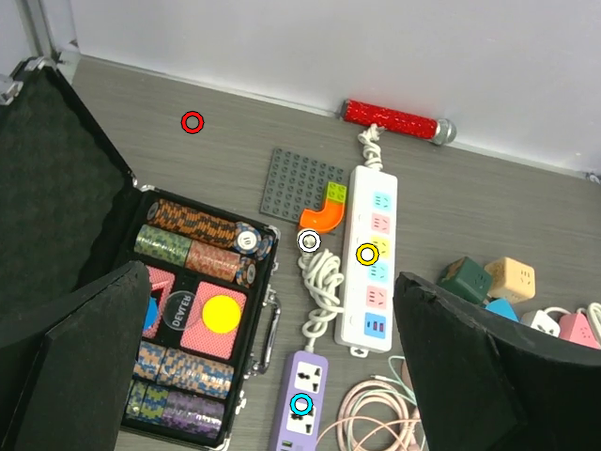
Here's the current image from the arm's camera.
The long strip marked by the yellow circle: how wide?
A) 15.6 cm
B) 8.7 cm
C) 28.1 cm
B) 8.7 cm
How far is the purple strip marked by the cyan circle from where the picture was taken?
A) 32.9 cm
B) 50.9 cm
B) 50.9 cm
